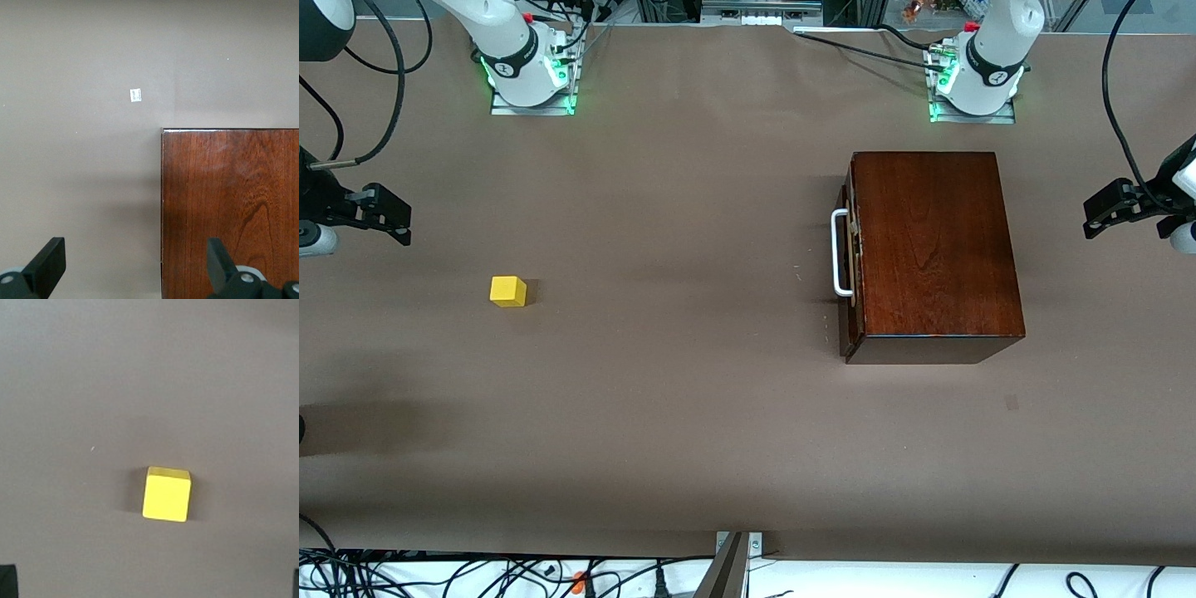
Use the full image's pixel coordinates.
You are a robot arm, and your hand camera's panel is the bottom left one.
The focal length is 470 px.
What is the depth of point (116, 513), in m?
0.577
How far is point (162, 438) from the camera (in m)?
0.570
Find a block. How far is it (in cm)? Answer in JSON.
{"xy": [166, 494], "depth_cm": 52.6}
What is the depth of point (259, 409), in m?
0.571
